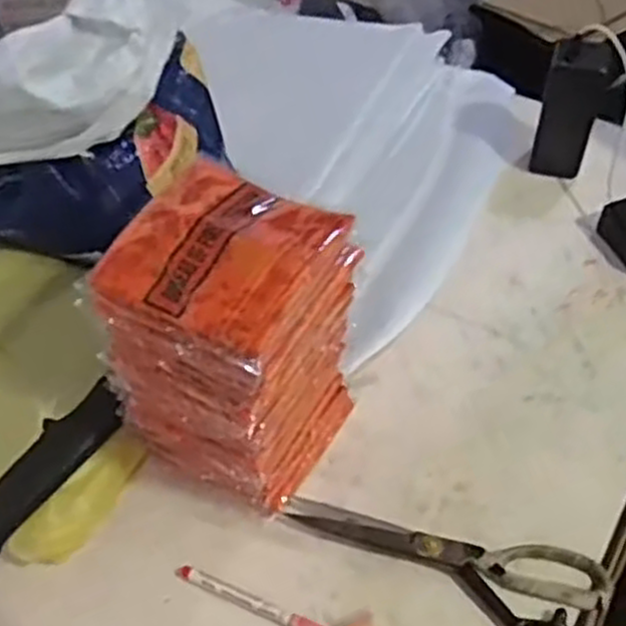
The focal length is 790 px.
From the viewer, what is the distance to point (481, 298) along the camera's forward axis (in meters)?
0.784

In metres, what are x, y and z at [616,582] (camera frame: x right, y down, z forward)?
(0.395, 0.352, 0.988)

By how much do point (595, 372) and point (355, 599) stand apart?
0.306m

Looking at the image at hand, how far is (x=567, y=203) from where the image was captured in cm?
85.7

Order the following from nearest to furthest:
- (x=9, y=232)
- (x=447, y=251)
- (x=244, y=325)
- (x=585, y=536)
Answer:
(x=244, y=325)
(x=585, y=536)
(x=9, y=232)
(x=447, y=251)

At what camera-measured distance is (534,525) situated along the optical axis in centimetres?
61.3

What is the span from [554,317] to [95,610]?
1.580 feet

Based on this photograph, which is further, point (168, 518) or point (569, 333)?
point (569, 333)

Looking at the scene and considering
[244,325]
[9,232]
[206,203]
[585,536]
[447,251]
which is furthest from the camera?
[447,251]

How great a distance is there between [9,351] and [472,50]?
1.134m

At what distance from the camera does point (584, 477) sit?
646 mm

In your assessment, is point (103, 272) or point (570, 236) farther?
point (570, 236)

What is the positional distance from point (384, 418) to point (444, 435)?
55mm

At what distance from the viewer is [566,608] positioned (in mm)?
559

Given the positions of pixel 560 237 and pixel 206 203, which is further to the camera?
pixel 560 237

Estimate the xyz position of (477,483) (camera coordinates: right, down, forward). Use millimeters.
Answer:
(137, 144, 644)

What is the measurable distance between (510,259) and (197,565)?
0.445 meters

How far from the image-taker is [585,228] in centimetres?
82.7

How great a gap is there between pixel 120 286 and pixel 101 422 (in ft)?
0.538

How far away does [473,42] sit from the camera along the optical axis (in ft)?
4.993

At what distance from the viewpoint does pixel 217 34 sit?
43.52 inches

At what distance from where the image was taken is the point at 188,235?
51.2 centimetres

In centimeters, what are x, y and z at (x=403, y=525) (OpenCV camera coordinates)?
(7.3, 17.2, 61.5)
